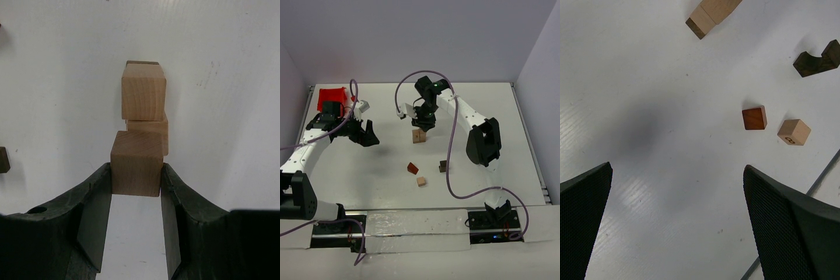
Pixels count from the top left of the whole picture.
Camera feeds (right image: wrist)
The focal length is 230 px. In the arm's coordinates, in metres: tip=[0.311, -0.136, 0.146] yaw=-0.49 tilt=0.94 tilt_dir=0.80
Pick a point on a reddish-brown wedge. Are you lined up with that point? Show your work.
Reddish-brown wedge: pixel (754, 118)
Where the gripper would land if lowered vertically: (640, 155)
Gap right in the picture ≈ 0.151 m
Gap up in the picture ≈ 0.051 m
Picture right, in the arm's axes = (cos(yaw), sin(yaw)) = (cos(-0.49), sin(-0.49)) = (0.882, -0.471)
Picture up, in the arm's axes = (-sin(yaw), cos(yaw)) = (0.471, 0.882)
Move = gap right × picture right + gap up × picture up = 0.151 × (0.882, -0.471) + 0.051 × (0.471, 0.882) = (0.157, -0.026) m
Target = tip + move = (0.311, -0.136) + (0.157, -0.026) = (0.468, -0.162) m
Length of the move = √(0.157² + (-0.026)²) = 0.159 m
Lined up (within 0.02 m)? 0.159 ≥ 0.02, so no
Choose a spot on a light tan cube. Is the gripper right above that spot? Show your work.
Light tan cube: pixel (793, 132)
Where the gripper would land if lowered vertically: (640, 155)
Gap right in the picture ≈ 0.219 m
Gap up in the picture ≈ 0.034 m
Picture right, in the arm's axes = (cos(yaw), sin(yaw)) = (cos(-0.49), sin(-0.49)) = (0.882, -0.471)
Picture up, in the arm's axes = (-sin(yaw), cos(yaw)) = (0.471, 0.882)
Move = gap right × picture right + gap up × picture up = 0.219 × (0.882, -0.471) + 0.034 × (0.471, 0.882) = (0.209, -0.073) m
Target = tip + move = (0.311, -0.136) + (0.209, -0.073) = (0.520, -0.209) m
Length of the move = √(0.209² + (-0.073)²) = 0.221 m
Lined up (within 0.02 m)? 0.221 ≥ 0.02, so no
